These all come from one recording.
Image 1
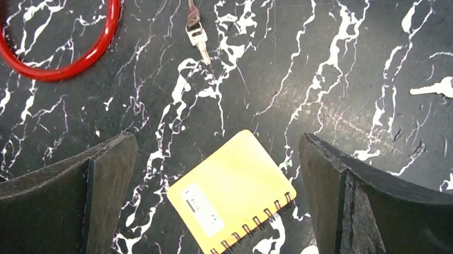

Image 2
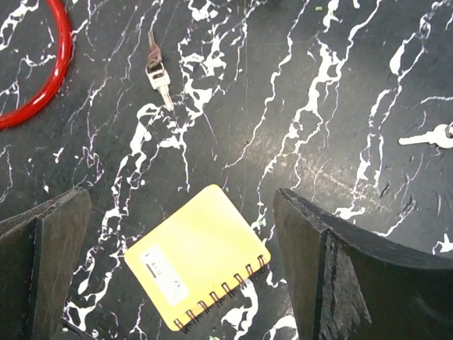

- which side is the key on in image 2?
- Right.
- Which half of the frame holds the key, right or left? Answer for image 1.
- Right.
